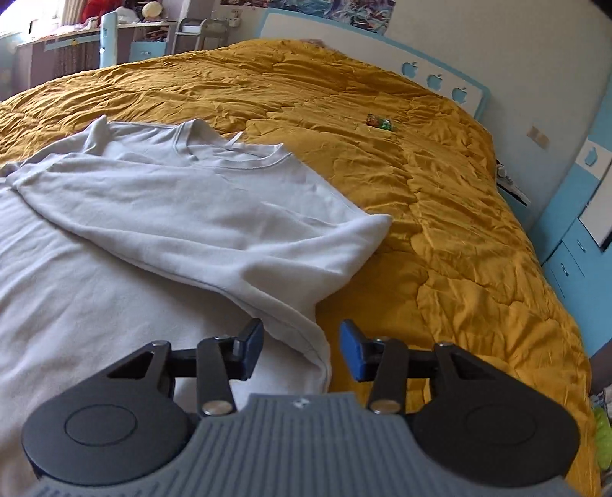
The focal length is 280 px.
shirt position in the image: (115,244)
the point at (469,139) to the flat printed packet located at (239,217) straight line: not in view
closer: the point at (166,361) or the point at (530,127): the point at (166,361)
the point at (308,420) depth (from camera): 5.2 centimeters
